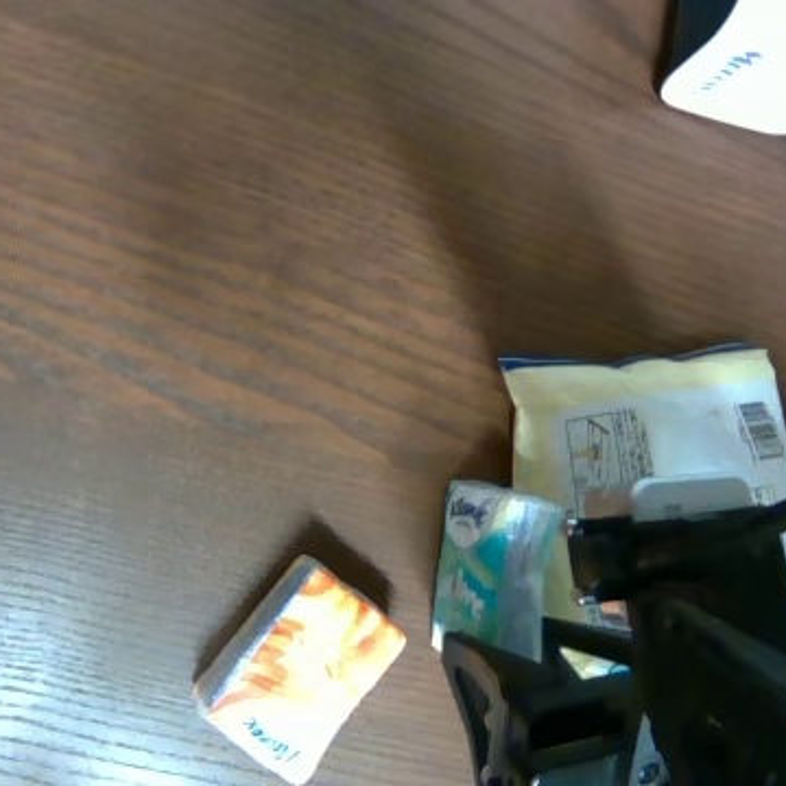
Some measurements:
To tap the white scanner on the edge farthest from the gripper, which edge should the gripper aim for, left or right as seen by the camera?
right
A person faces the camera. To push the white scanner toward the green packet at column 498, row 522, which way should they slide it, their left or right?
right
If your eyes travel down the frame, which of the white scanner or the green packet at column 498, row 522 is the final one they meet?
the green packet
